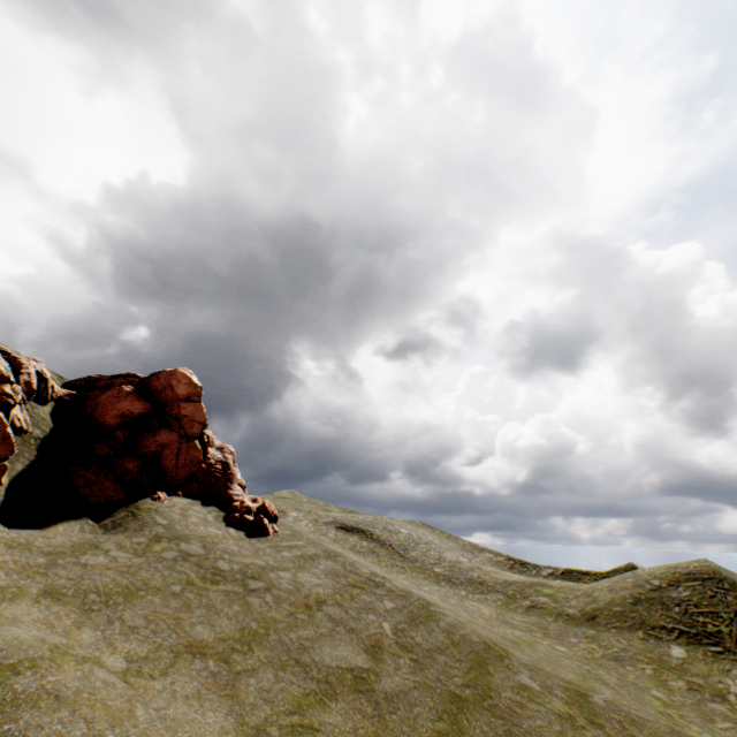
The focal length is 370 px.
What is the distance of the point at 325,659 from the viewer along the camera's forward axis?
1266 centimetres

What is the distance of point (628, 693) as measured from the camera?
17125mm

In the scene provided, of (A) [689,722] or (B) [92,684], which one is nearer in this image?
(B) [92,684]

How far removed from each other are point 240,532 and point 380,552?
2159 centimetres

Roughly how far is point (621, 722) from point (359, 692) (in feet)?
33.7

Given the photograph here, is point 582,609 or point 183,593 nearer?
point 183,593

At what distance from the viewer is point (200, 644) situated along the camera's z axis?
11.4 meters

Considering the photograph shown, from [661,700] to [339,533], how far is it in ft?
99.8

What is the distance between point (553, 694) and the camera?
1401 cm

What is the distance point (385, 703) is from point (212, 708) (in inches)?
210

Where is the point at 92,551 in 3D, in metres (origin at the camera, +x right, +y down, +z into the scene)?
(-10.47, 6.93, 13.98)

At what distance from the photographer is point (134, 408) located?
73.0 feet

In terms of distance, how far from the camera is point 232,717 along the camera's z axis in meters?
9.21

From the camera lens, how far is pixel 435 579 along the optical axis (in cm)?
3316

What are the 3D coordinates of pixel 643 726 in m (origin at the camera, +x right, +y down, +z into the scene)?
(10.41, 13.55, 13.97)

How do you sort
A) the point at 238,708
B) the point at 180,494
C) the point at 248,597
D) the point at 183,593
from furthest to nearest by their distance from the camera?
the point at 180,494, the point at 248,597, the point at 183,593, the point at 238,708

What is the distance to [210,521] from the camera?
2095 centimetres

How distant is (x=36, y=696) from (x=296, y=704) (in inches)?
252

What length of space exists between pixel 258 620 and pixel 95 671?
5.99 metres

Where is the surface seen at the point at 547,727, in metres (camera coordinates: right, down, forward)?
(5.92, 11.86, 12.19)

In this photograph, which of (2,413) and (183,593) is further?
(2,413)

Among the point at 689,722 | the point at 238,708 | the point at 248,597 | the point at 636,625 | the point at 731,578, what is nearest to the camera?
the point at 238,708

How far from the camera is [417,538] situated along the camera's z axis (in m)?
44.8
